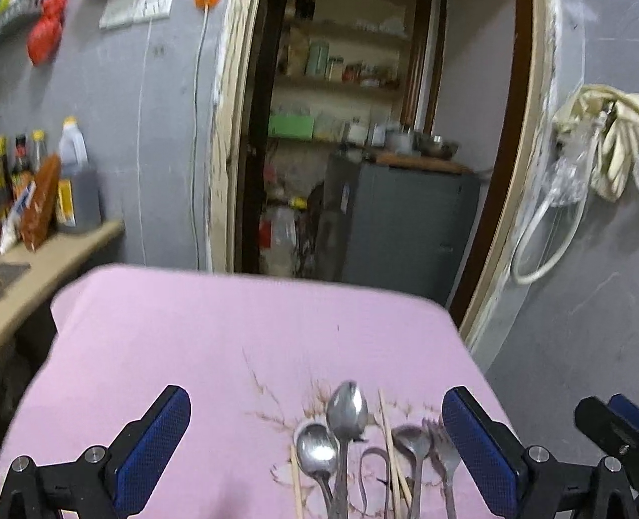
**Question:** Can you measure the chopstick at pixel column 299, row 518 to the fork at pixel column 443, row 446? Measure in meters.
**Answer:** 0.139 m

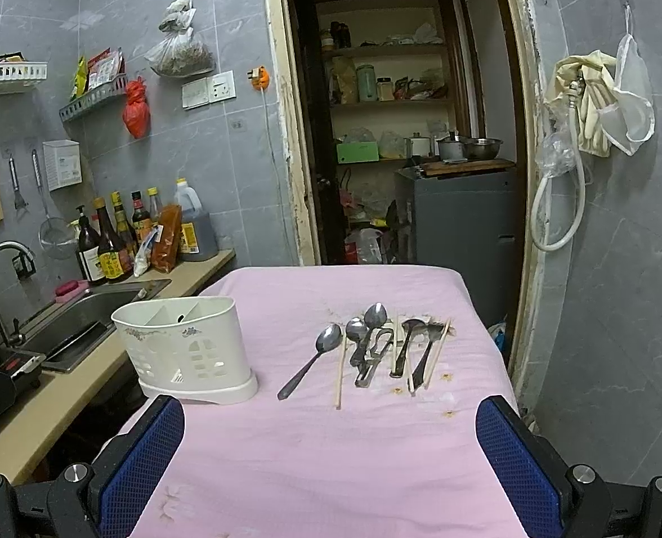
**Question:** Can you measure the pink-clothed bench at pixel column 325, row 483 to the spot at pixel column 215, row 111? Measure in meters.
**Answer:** 0.982 m

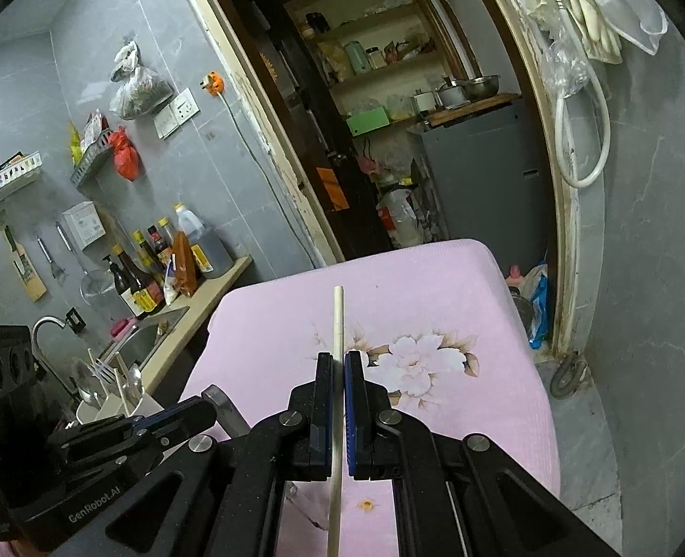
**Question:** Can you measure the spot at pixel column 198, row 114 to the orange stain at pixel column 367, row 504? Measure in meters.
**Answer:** 0.889 m

